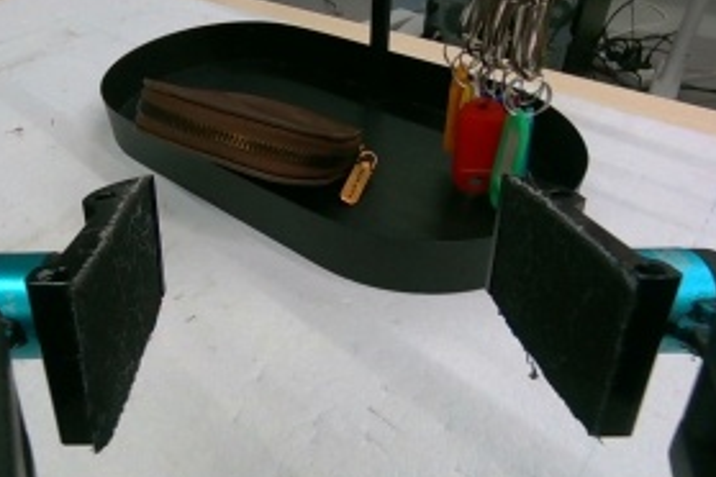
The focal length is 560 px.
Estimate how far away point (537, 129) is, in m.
0.296
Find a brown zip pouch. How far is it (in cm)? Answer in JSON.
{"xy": [260, 137], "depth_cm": 25.8}
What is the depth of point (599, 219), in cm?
26.5
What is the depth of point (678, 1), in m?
2.139
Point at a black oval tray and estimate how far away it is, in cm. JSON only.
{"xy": [404, 242], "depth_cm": 21.9}
